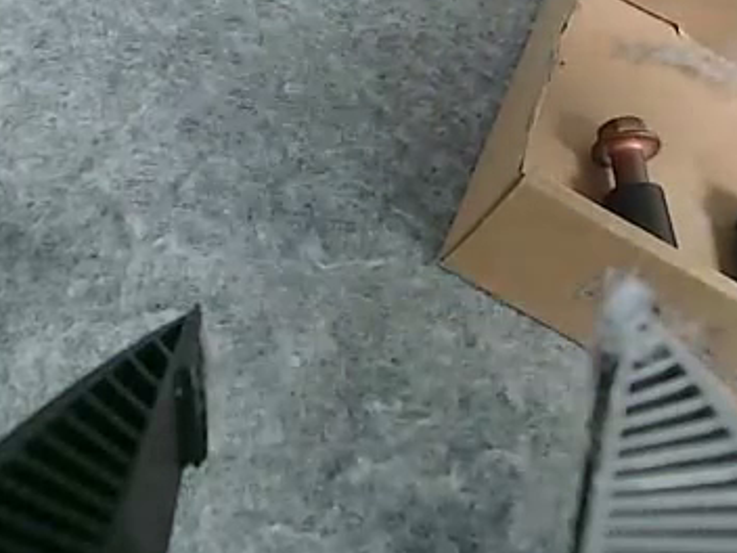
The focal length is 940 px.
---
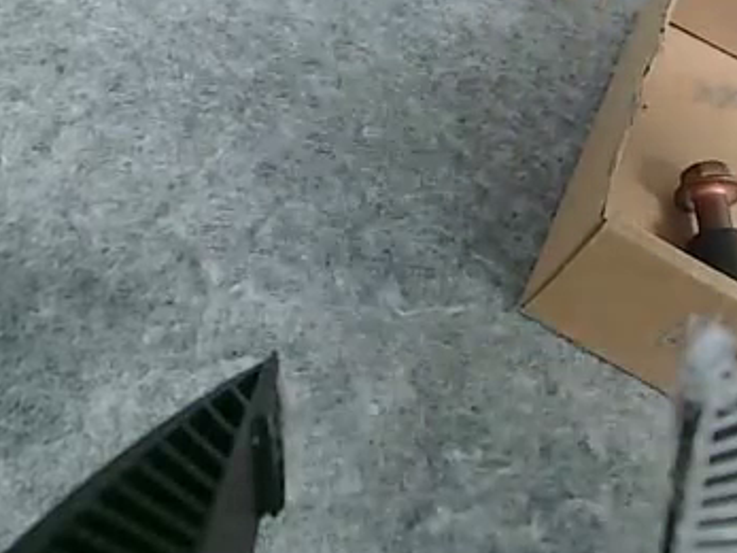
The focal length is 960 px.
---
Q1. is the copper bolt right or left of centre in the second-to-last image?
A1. right

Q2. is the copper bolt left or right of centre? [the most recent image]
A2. right

